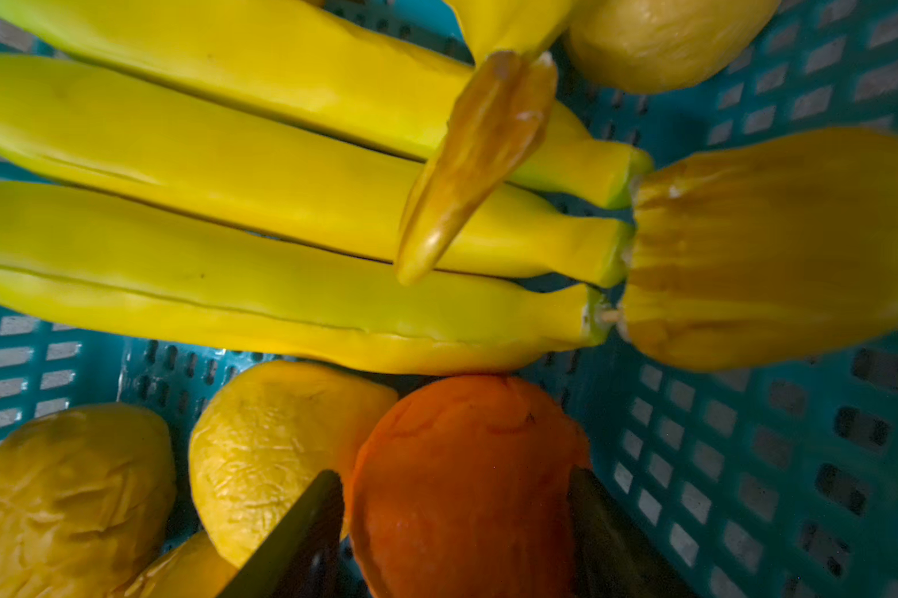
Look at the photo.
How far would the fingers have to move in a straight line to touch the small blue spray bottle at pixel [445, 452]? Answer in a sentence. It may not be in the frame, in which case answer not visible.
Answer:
not visible
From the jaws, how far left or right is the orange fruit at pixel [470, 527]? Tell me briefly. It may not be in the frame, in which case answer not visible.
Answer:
5 mm right, roughly.
